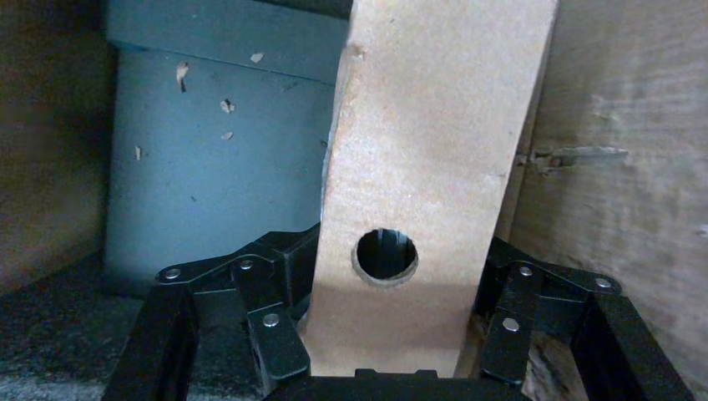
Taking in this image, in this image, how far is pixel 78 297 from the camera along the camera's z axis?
0.24 metres

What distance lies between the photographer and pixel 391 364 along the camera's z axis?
4.95 inches

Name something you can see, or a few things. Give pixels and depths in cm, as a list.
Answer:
- cardboard box (435, 150): 11.0 cm

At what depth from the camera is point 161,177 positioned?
9.75 inches

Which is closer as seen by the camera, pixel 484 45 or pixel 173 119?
pixel 484 45

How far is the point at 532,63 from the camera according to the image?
10.3 centimetres

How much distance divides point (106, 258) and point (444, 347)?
0.25m

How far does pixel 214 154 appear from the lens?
9.62 inches

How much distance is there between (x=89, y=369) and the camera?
0.618ft

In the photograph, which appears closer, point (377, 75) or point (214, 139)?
point (377, 75)

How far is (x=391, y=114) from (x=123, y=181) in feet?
0.73

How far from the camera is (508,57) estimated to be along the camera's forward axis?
0.10 m

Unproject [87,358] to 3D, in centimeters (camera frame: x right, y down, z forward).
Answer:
(-14.5, 8.3, 19.5)

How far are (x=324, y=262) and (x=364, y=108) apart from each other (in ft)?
0.17

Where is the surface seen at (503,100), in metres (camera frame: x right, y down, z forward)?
(0.043, -0.030, 0.106)

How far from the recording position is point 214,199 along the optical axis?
9.90 inches

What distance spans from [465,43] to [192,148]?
0.20m
